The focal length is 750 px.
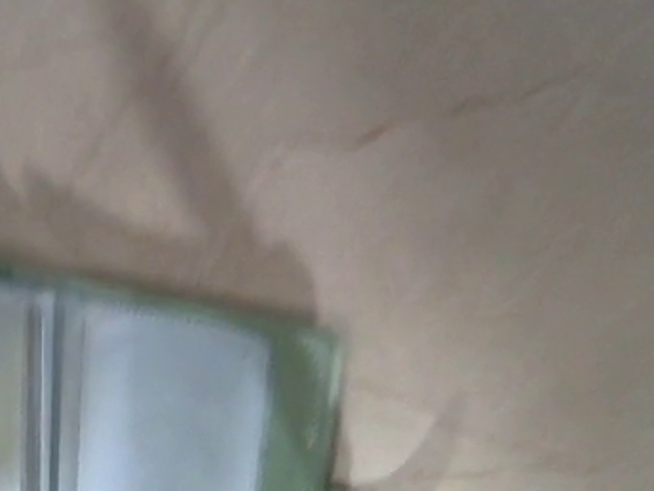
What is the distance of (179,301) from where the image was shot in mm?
193

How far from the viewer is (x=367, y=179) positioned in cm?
17.9

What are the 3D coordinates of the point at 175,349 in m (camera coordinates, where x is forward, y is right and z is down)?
(0.190, -0.039, 0.027)

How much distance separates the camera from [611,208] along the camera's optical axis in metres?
0.165

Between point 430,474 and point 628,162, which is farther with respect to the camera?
point 430,474

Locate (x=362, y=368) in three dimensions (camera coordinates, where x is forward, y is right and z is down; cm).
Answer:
(18.5, 0.8, 3.0)

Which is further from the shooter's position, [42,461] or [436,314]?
[42,461]

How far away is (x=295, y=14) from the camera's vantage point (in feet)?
0.588

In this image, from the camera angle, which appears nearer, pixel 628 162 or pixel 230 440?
pixel 628 162

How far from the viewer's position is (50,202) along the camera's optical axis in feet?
0.677

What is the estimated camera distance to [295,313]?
188 millimetres

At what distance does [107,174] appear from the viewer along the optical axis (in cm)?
20.0

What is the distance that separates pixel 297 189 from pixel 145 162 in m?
0.043

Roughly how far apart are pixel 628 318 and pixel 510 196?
0.117 feet

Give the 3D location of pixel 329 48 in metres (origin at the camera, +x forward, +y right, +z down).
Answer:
(0.178, 0.000, -0.046)

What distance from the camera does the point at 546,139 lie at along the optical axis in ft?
0.548

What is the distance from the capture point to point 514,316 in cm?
17.3

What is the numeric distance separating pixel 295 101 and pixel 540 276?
69mm

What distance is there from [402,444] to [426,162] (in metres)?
0.068

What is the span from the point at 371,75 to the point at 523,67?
3.3 cm

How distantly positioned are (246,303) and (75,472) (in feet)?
0.237

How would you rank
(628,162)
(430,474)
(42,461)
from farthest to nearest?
(42,461) → (430,474) → (628,162)

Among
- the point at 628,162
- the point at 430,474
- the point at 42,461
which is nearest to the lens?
the point at 628,162
